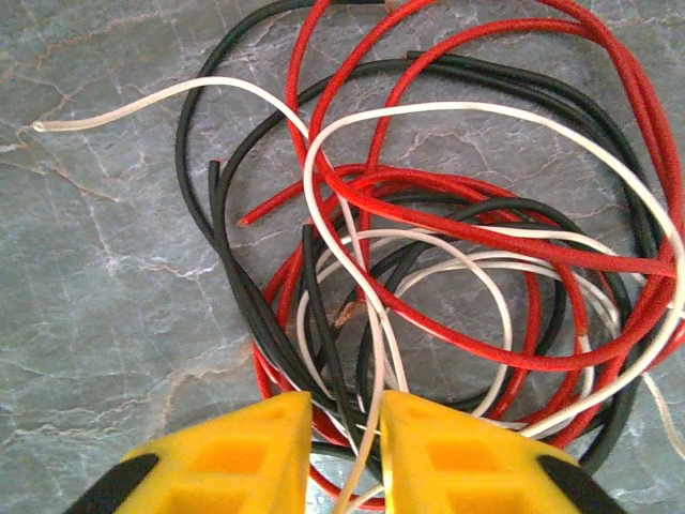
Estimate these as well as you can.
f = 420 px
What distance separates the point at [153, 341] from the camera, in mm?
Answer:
132
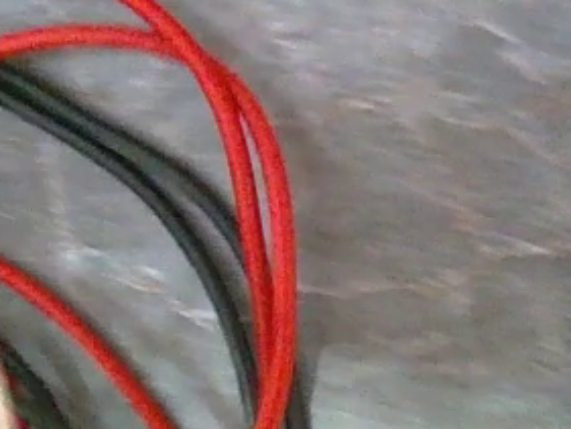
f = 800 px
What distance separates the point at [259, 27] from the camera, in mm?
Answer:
118
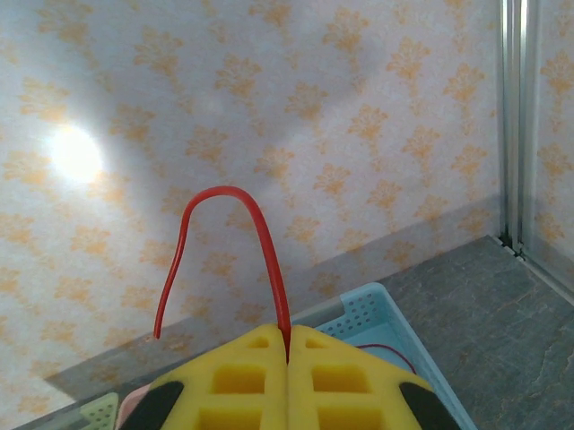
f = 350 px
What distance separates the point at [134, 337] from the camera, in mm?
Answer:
601
